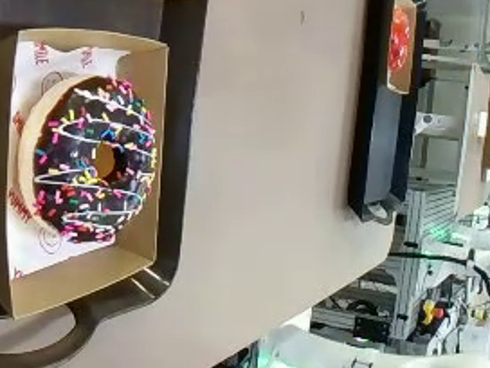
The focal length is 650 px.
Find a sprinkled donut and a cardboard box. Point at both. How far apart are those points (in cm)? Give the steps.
Sprinkled donut: pixel (83, 112), depth ≈ 33.0 cm
Cardboard box: pixel (72, 278), depth ≈ 36.1 cm
Offset across the image ≈ 9.3 cm
Depth offset = 36.1 − 33.0 = 3.1 cm
Straight-line distance = √(offset across the image² + depth offset²) = √(9.3² + 3.1²) = 9.8 cm
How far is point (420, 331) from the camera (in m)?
2.843
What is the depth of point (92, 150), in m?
0.342
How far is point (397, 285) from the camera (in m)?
2.753
